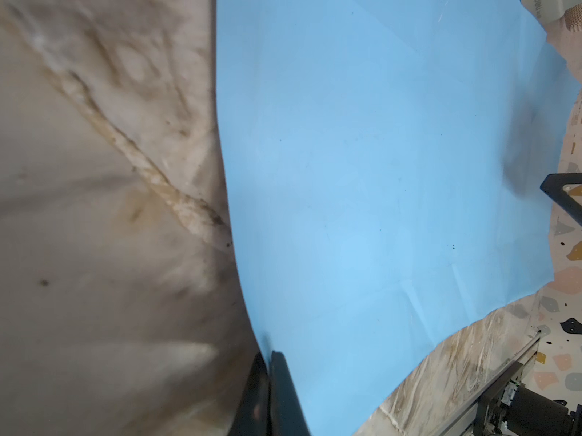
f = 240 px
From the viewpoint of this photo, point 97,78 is 2.4 inches away.
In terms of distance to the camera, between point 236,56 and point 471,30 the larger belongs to point 471,30.
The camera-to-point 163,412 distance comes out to 3.1 inches.
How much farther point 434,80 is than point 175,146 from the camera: 3.3 inches.
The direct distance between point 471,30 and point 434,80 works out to 2.3 inches.
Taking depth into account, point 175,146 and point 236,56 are 1.4 inches apart.
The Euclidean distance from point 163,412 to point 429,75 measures 7.9 inches.
